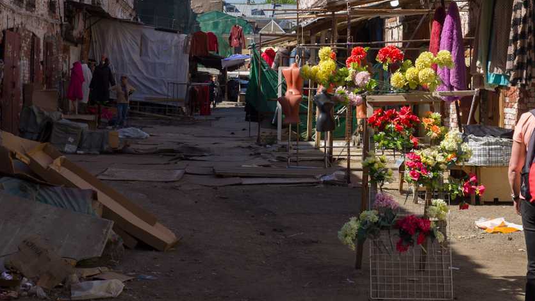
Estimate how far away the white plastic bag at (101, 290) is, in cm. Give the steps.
Endpoints: (70, 291), (124, 288)
Real span ≈ 40.3 cm
Span in the image = √((124 - 70)² + (291 - 288)²) = 54 px
Focal length ≈ 800 px
Depth = focal length · real span / span in the image = 800 · 40.3 / 54 = 597.0 cm
